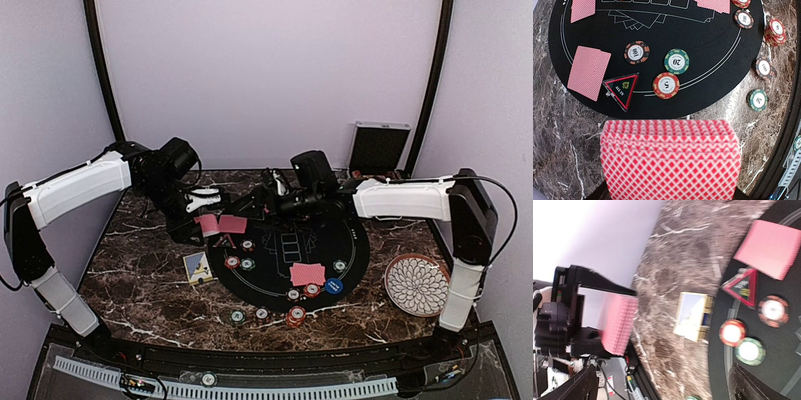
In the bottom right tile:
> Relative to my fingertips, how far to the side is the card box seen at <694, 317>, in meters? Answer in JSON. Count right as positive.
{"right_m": 0.059}
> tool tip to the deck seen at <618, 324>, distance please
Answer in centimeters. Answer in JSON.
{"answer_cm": 7.8}
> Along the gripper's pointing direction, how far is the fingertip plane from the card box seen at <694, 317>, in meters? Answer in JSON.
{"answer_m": 0.185}
